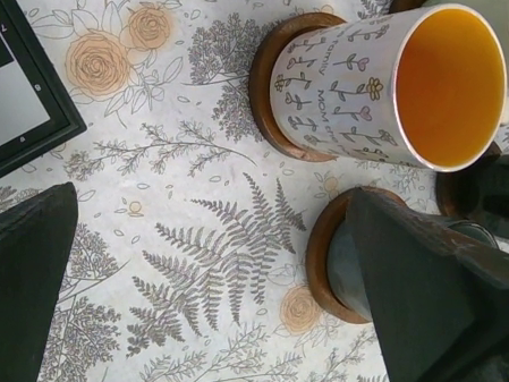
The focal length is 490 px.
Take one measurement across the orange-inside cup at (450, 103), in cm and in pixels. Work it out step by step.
True size ≈ 8.5 cm
Edge pixels: (450, 7), (450, 170)
Apparent size = 170 - 7 = 163 px
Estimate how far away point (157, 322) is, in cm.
32.6
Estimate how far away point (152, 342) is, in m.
0.326
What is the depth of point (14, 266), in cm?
10.4
